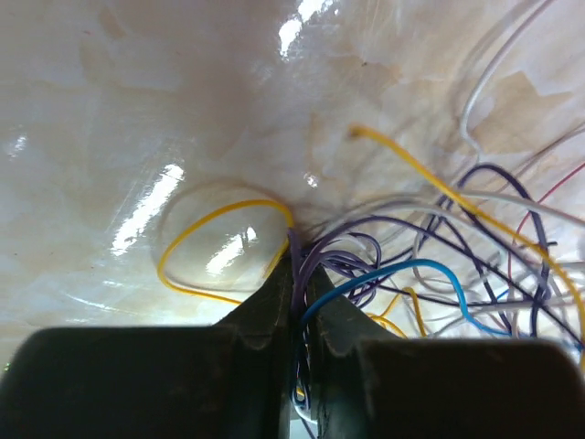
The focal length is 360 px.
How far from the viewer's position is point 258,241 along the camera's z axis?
0.13 meters

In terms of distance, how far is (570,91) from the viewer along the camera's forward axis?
11.0cm

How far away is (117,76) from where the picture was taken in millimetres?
73

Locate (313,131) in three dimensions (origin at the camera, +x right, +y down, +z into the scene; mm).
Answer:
(5, -24, 98)

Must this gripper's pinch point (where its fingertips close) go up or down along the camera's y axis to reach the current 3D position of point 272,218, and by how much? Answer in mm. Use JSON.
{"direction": "up", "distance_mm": 20}

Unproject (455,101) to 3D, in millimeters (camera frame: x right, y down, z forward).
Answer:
(45, -34, 101)

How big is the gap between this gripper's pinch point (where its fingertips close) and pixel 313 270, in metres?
0.03

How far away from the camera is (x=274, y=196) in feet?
0.38

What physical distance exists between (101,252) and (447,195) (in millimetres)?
126

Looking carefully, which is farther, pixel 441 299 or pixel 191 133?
pixel 441 299

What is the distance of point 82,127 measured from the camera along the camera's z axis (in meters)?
0.08

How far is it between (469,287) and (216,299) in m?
0.15

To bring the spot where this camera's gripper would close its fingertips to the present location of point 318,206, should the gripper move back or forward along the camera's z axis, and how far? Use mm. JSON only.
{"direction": "back", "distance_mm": 24}

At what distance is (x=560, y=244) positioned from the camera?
212mm

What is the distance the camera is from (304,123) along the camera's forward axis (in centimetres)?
9.5

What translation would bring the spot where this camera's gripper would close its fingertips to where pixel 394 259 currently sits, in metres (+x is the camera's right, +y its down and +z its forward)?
(0.045, 0.000, 0.021)

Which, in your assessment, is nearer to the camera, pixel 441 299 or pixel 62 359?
pixel 62 359

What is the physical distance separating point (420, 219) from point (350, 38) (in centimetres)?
9.0

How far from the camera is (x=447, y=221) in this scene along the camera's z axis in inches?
6.07

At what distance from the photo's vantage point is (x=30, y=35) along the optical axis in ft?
0.21

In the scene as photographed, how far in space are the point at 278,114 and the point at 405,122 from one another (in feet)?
0.13

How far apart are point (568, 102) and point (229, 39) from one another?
10.9 cm

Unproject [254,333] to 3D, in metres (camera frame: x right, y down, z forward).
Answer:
(-0.009, 0.023, 0.073)

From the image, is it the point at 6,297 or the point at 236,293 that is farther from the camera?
the point at 236,293

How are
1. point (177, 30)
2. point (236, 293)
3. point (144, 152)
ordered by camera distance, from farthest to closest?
point (236, 293)
point (144, 152)
point (177, 30)

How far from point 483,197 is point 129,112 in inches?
5.15

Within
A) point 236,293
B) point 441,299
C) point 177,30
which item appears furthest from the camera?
point 441,299
